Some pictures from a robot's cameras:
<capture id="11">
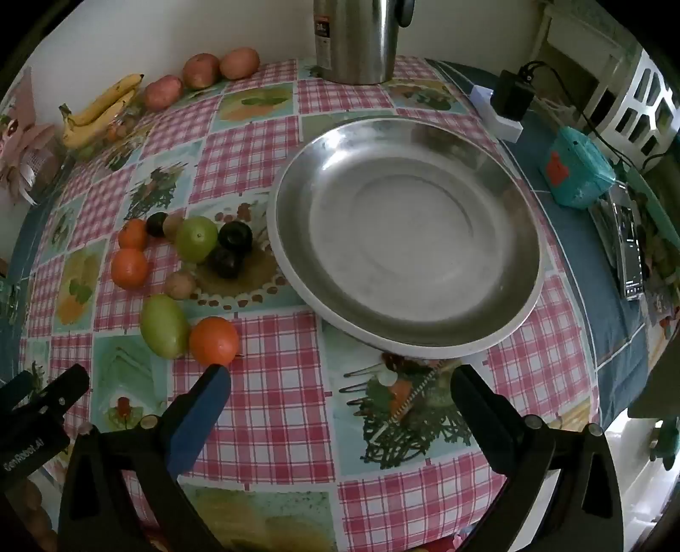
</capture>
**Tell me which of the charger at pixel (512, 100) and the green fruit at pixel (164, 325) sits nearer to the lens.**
The green fruit.

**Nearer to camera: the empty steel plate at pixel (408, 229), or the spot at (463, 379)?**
The spot at (463, 379).

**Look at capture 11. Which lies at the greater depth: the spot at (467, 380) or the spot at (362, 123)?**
The spot at (362, 123).

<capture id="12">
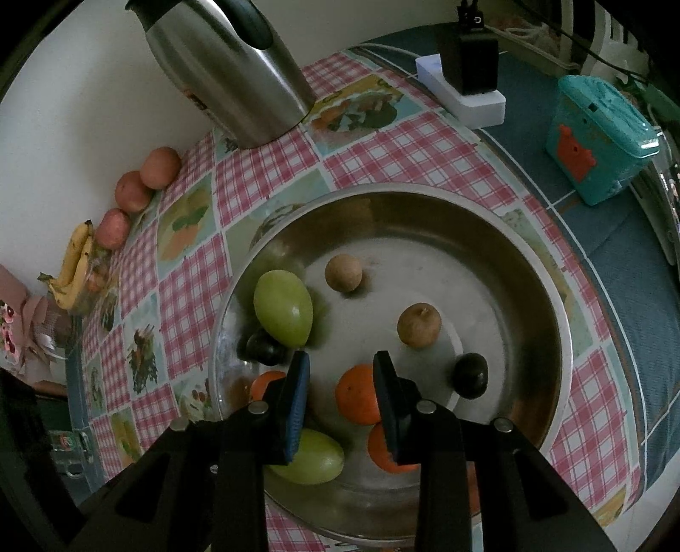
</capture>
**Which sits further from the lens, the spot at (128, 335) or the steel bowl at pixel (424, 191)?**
The spot at (128, 335).

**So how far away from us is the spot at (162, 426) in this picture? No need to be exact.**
220 mm.

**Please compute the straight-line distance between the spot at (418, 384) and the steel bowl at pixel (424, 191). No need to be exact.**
120 mm.

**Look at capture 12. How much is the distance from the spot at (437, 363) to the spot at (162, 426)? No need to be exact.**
296 mm.

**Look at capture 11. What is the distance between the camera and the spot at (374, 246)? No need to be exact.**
205 mm.

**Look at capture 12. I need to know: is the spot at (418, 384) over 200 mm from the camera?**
No.

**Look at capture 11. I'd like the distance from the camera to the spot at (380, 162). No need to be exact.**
234 mm.

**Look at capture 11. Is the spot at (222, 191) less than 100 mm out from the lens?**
No.

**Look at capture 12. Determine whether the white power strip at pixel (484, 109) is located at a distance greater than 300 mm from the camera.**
No.

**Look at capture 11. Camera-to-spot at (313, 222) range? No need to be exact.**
210 mm.

